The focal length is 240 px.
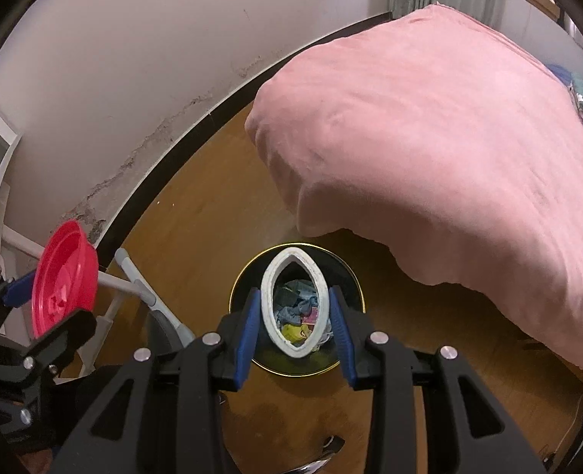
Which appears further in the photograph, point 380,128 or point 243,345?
point 380,128

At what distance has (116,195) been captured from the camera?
0.70 metres

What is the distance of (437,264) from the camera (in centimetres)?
31.6

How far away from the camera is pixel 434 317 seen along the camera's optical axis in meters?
0.55

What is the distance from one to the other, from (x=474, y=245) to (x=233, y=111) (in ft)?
3.52

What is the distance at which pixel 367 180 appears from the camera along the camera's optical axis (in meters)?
0.28

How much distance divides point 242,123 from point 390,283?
2.876ft

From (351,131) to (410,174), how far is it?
0.10m

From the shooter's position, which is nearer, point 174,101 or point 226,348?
point 226,348

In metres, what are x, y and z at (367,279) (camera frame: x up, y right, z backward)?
(-0.119, 0.215, -0.627)

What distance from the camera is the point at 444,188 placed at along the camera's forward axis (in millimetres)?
241

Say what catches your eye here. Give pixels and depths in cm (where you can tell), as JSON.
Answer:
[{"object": "bin", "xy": [355, 282], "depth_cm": 39.2}, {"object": "squashed white ring", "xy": [294, 301]}]

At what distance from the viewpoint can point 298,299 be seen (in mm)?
551

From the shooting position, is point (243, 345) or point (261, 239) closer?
point (243, 345)

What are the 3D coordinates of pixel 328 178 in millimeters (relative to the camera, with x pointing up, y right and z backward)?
(81, 52, -317)

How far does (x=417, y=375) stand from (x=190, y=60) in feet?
3.28

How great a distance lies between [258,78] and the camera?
956mm

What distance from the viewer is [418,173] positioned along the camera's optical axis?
0.26 m
